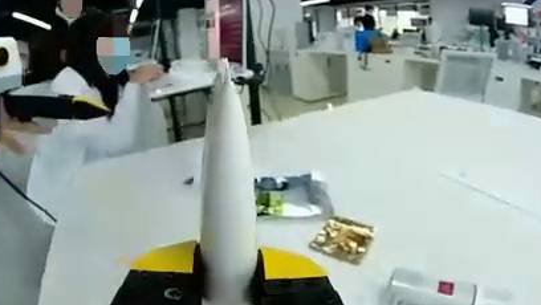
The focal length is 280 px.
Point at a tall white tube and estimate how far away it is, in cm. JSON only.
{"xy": [228, 223], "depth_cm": 8.7}
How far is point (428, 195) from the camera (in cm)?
31.7
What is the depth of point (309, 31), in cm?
439.0
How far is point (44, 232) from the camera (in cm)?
31.4
